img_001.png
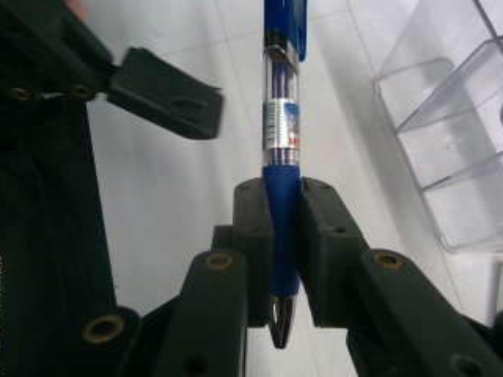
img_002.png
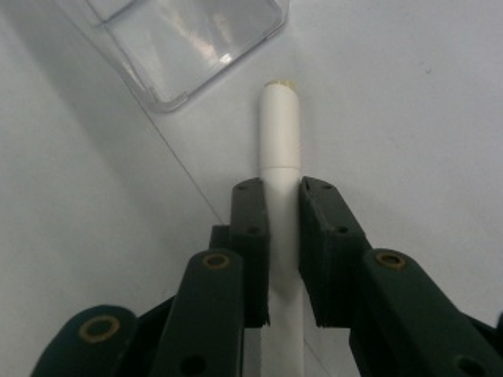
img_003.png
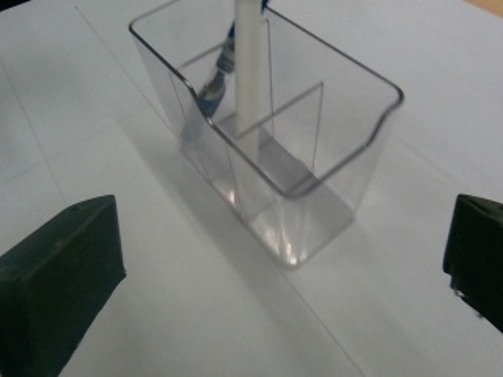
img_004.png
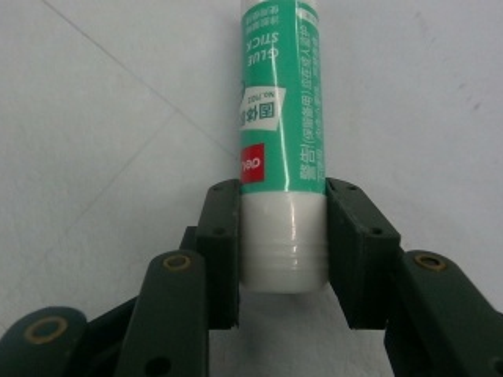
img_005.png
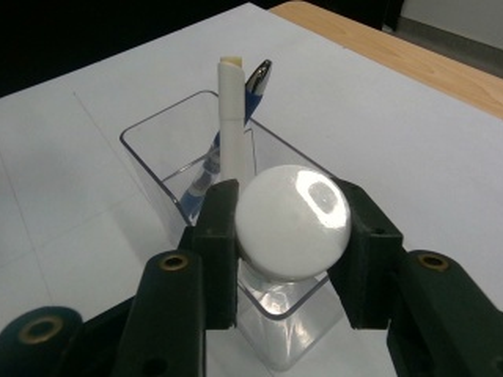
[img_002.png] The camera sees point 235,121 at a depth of 4.6 inches.
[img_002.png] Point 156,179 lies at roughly 4.5 inches from the camera.
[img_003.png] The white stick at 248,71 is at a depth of 6.6 inches.
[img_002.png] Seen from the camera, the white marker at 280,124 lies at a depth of 3.6 inches.
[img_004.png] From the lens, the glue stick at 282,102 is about 3.5 inches away.
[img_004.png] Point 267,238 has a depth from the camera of 3.4 inches.
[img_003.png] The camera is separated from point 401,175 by 9.0 inches.
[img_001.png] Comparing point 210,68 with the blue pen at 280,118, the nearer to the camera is the blue pen at 280,118.
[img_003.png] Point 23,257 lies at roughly 2.5 inches from the camera.
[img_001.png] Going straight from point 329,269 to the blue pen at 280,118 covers 1.5 inches.
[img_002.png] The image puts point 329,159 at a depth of 4.5 inches.
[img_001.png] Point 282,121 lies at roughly 3.4 inches from the camera.
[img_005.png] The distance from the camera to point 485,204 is 10.0 inches.
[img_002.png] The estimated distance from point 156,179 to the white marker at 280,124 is 1.9 inches.
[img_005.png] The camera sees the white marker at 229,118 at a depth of 6.4 inches.
